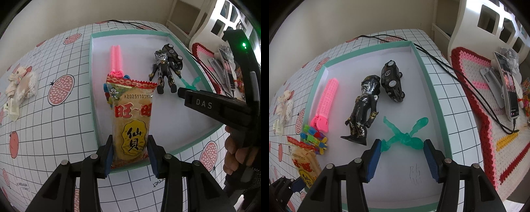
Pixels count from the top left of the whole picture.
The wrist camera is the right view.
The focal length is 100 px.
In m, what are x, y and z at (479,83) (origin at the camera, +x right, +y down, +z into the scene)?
(0.186, -0.076, 0.176)

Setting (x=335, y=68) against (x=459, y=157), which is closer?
(x=459, y=157)

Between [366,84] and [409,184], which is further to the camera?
[366,84]

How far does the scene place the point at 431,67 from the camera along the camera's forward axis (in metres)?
0.183

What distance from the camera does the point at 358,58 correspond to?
0.197 meters

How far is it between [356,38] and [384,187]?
0.455 metres

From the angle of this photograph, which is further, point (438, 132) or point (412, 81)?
point (412, 81)

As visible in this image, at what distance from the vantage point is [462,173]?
0.203 ft

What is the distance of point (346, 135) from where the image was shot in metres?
0.135

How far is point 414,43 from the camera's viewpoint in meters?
0.222

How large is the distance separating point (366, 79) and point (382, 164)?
121 millimetres

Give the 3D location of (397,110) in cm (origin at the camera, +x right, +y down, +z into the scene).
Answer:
(-0.5, -0.6, 14.6)

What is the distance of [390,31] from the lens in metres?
0.269

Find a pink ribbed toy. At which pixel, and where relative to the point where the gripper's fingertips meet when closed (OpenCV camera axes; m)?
(328, 101), offset (-0.130, -0.061, 0.013)

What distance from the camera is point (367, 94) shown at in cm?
12.8

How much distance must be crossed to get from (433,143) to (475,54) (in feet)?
0.825

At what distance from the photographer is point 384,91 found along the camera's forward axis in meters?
0.160

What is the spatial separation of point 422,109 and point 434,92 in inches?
1.31

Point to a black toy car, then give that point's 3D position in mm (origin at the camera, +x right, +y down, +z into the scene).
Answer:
[393,83], at (-10, -40, 124)
